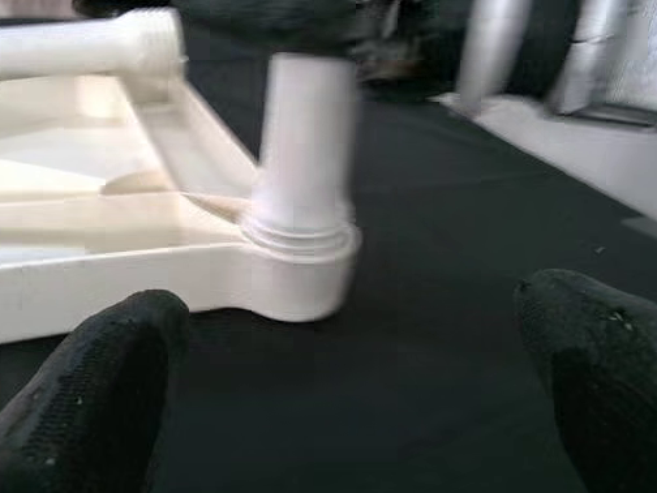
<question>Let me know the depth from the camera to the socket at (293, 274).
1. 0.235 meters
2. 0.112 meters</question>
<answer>1</answer>
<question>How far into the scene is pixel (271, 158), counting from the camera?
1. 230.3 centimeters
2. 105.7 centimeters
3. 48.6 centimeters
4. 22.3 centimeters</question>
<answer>4</answer>
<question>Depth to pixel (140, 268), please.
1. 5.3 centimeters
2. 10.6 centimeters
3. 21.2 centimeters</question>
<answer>3</answer>
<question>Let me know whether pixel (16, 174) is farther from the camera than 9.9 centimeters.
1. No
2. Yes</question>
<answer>2</answer>
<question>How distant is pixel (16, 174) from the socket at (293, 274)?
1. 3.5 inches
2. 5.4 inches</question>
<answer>2</answer>
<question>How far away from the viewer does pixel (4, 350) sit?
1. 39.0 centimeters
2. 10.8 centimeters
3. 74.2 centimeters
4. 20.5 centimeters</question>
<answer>4</answer>
